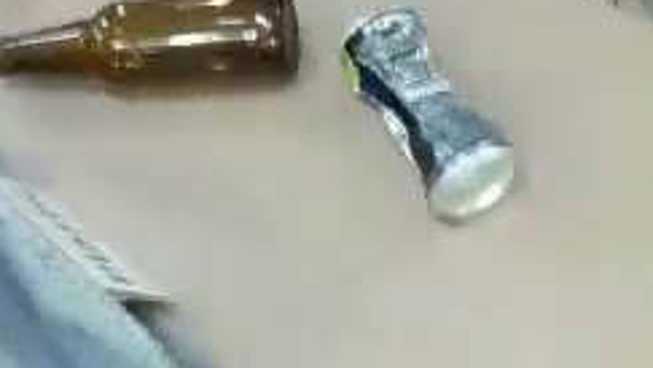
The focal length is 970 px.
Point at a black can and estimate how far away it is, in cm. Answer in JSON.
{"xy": [431, 111], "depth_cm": 48.9}
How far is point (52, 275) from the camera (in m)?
0.419
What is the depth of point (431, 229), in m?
0.511
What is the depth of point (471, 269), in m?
0.497
